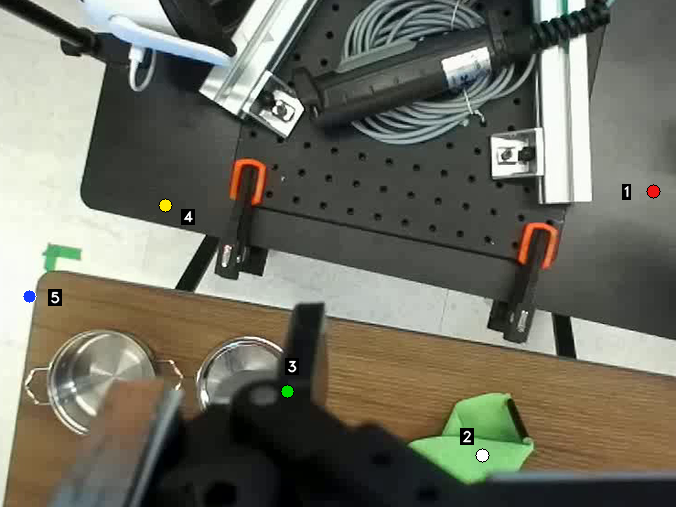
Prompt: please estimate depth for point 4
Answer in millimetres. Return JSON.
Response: {"answer_mm": 672}

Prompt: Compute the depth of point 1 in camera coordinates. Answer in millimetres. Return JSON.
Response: {"answer_mm": 603}

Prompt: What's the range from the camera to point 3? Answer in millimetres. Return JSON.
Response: {"answer_mm": 118}

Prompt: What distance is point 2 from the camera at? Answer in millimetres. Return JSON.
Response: {"answer_mm": 582}

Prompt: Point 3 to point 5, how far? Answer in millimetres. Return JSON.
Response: {"answer_mm": 1556}

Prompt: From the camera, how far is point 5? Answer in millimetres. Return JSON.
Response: {"answer_mm": 1527}

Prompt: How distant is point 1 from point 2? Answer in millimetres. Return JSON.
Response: {"answer_mm": 289}

